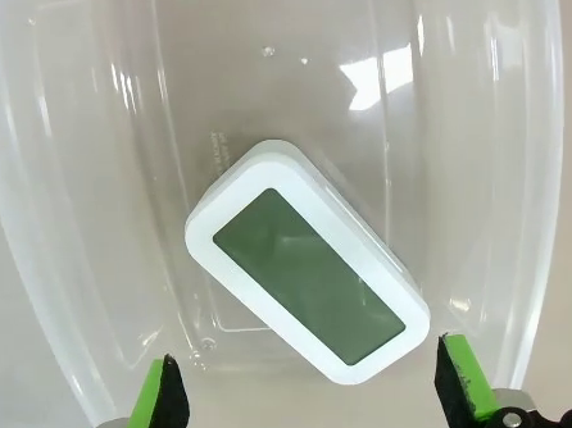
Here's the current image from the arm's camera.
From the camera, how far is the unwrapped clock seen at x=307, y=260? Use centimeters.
About 22.6 centimeters.
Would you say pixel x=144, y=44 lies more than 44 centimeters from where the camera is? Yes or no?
No.
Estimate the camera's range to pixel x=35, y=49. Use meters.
About 0.167 meters.
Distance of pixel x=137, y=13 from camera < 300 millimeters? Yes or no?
Yes.
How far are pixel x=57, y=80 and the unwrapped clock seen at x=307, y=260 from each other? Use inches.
About 5.8 inches.
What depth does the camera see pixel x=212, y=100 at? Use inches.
About 9.6 inches.
